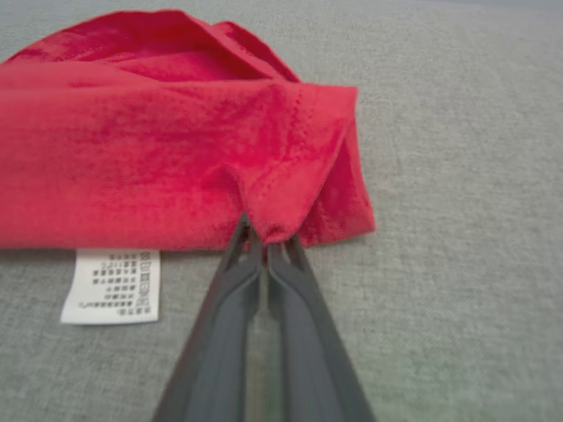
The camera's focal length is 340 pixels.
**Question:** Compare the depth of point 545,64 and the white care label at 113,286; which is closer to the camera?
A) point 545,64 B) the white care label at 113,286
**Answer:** B

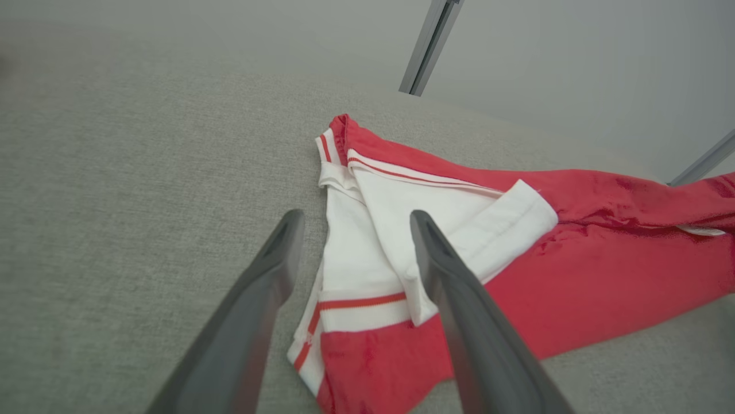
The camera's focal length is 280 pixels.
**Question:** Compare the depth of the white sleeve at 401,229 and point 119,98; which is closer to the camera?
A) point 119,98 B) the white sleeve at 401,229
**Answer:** B

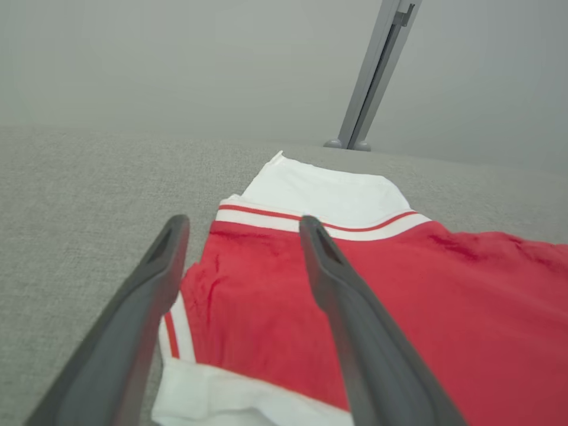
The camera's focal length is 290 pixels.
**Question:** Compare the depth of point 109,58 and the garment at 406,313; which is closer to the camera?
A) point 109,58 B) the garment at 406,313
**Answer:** B

